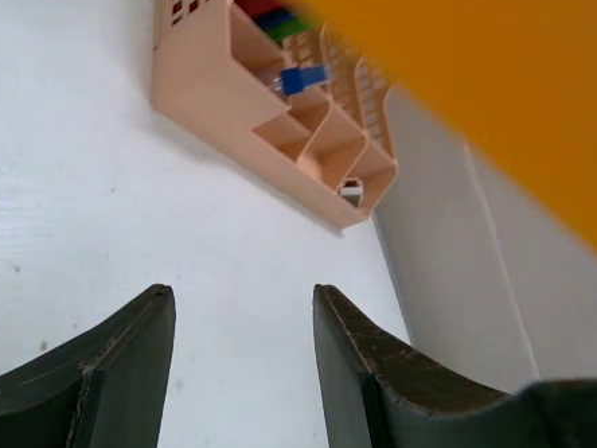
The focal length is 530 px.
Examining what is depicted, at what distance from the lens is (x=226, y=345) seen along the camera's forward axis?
0.42m

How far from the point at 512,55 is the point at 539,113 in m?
0.03

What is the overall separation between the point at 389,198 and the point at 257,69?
434 millimetres

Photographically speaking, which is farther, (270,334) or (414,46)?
(270,334)

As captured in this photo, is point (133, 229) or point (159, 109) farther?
point (159, 109)

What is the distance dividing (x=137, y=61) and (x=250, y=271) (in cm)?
21.0

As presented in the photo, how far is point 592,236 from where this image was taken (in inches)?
9.83

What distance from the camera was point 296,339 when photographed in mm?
517

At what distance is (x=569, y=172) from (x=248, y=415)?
298mm

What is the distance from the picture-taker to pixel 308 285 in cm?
56.9

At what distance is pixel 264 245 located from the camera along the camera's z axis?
52.1cm

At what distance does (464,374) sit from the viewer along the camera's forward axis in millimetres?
808

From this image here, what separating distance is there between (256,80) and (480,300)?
0.53m

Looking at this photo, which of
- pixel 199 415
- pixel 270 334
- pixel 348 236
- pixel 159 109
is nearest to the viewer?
pixel 199 415

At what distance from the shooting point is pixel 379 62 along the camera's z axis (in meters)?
0.25

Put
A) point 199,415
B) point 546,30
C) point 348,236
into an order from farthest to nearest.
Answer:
point 348,236 > point 199,415 > point 546,30

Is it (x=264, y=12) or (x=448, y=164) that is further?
(x=448, y=164)

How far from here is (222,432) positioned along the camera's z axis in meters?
0.39

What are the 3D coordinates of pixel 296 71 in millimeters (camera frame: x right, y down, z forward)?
(-2, -128, 446)

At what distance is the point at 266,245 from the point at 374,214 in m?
0.32

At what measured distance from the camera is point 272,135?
1.717ft

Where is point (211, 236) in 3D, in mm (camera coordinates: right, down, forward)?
(-76, 11, 456)

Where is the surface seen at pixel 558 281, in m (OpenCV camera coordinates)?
(0.359, 0.080, 0.748)
